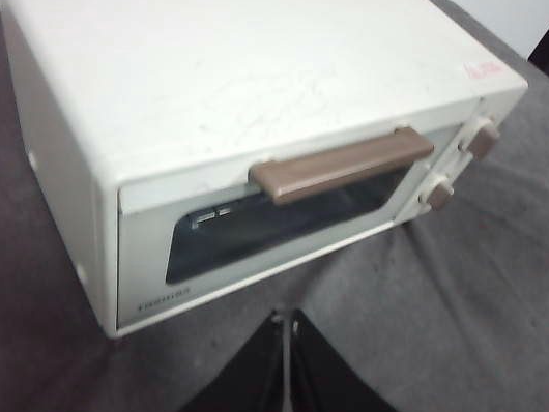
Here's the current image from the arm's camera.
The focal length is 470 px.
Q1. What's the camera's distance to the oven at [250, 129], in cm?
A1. I'd say 26.5 cm.

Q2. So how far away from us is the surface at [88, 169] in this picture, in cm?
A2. Estimated at 23.2 cm.

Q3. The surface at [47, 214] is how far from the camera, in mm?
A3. About 439 mm.

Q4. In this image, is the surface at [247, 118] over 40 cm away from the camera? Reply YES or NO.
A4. NO

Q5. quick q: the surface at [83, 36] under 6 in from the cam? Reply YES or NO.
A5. NO

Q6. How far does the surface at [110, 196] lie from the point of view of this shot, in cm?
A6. Around 23.1 cm.

